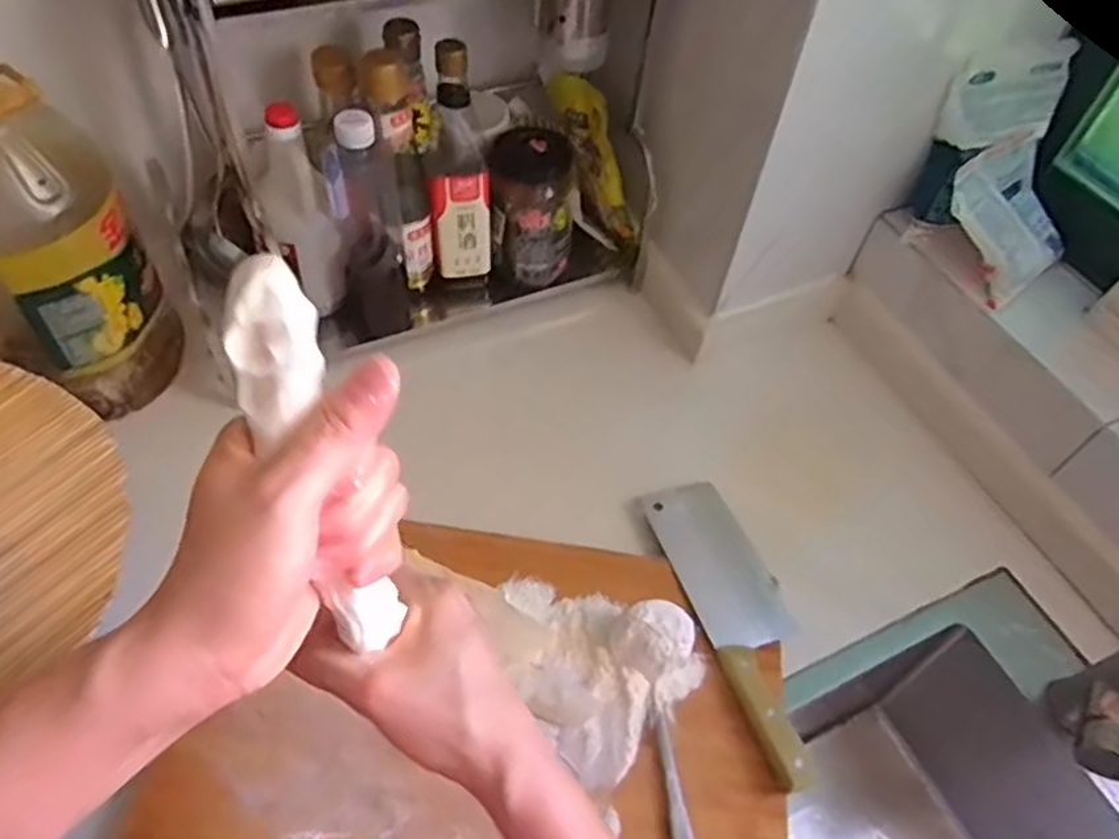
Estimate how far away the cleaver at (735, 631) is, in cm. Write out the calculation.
Endpoints: (658, 491), (808, 783)
Real size ~ 28.4 cm
Apparent size = sqrt((808 - 658)**2 + (783 - 491)**2) = 328 px
Focal length ~ 780 px
Distance = focal length * real size / apparent size = 780 * 28.4 / 328 = 67.5 cm
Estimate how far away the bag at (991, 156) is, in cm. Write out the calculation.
Endpoints: (1011, 46), (993, 308)
Real size ~ 24.9 cm
Apparent size = sqrt((1011 - 993)**2 + (308 - 46)**2) = 263 px
Distance = focal length * real size / apparent size = 780 * 24.9 / 263 = 73.8 cm
